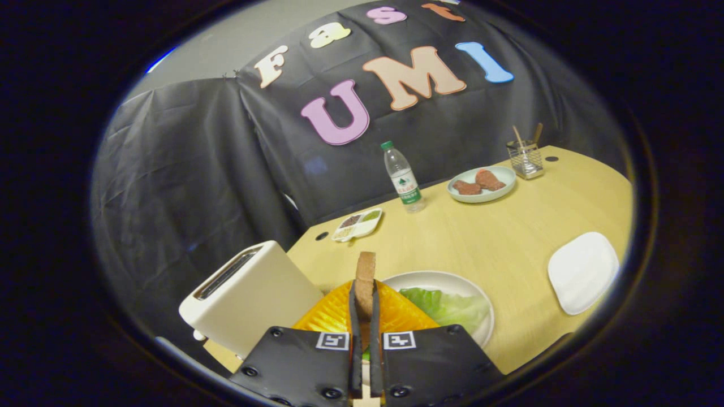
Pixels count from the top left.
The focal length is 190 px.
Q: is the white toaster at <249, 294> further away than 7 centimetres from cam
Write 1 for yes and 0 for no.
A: 1
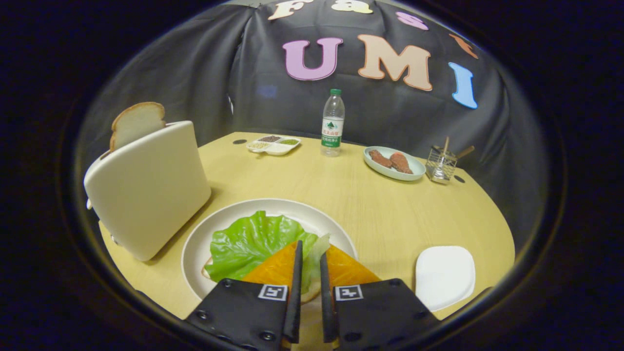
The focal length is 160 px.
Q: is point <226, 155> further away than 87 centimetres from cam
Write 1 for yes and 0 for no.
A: 0
